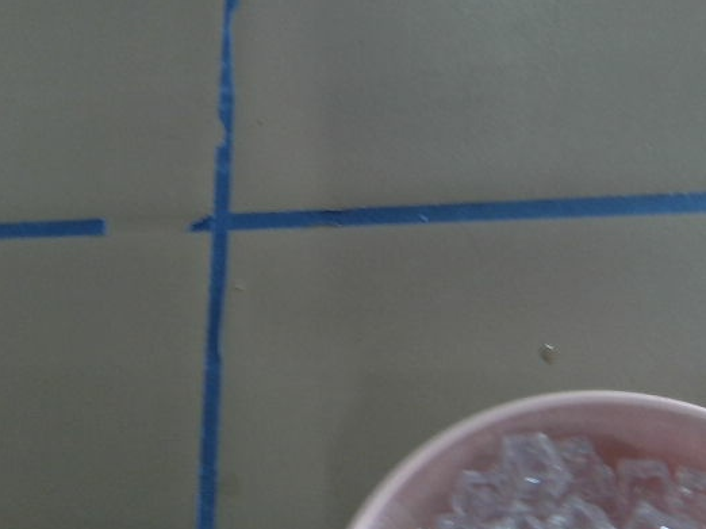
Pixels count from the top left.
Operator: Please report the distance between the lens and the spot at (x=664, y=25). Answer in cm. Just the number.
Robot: 32.7
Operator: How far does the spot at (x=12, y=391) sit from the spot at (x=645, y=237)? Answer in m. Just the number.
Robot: 0.354
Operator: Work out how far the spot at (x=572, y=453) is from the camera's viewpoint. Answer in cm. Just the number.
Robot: 25.6
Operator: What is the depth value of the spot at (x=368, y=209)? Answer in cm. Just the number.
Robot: 33.8
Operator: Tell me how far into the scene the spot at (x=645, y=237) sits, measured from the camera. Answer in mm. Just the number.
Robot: 309
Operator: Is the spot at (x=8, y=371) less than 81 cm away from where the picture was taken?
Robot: yes
